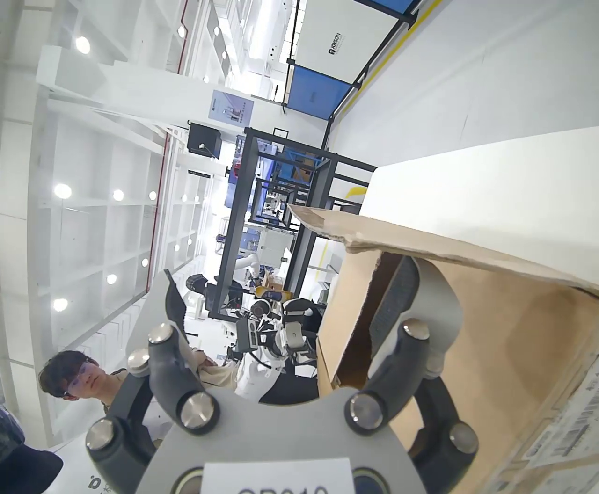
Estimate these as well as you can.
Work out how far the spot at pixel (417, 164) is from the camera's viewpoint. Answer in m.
0.507 metres
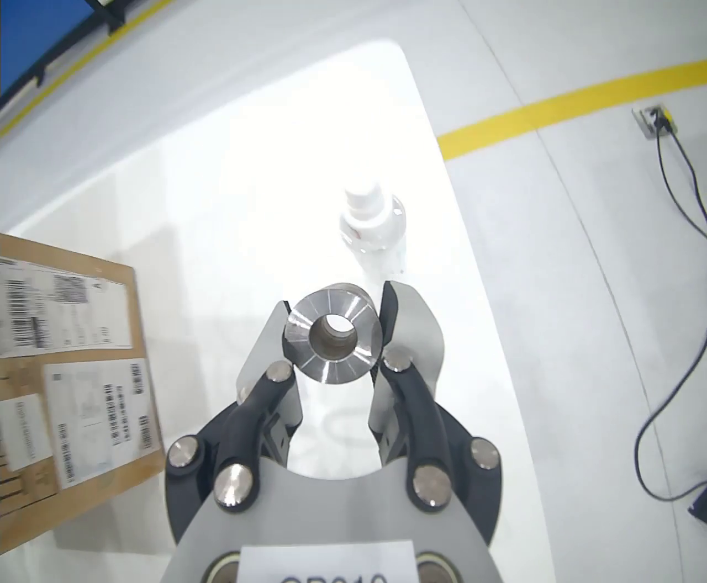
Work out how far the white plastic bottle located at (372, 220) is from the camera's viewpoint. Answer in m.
0.134 metres
